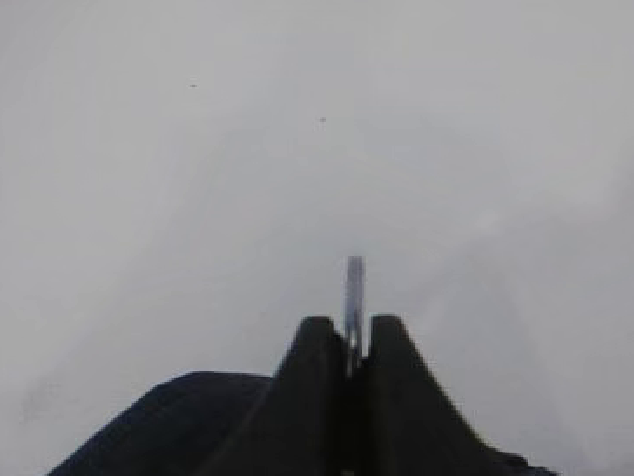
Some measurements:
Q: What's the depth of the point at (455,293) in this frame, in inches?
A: Approx. 13.4 inches
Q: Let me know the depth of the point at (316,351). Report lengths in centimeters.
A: Approx. 10.5 centimeters
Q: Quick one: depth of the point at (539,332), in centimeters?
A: Approx. 31.6 centimeters
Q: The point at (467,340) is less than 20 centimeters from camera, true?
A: No
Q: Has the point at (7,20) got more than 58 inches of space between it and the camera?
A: No
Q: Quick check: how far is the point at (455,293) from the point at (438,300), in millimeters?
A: Approx. 7 millimeters
